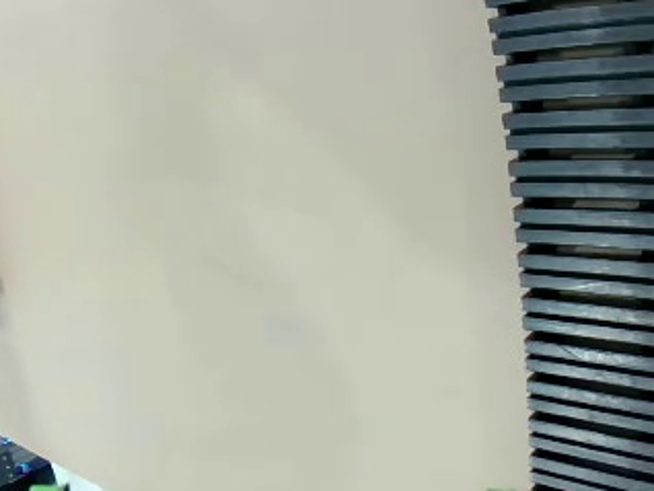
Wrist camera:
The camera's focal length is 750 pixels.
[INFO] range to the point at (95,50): 0.422 meters.
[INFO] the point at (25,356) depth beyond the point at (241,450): 0.202 meters.
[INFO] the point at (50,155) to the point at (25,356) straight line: 0.236 meters.
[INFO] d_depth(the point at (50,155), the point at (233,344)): 0.084 meters.
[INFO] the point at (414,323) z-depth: 0.318 meters.
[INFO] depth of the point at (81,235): 0.498 meters.
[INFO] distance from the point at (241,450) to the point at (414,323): 0.176 meters.
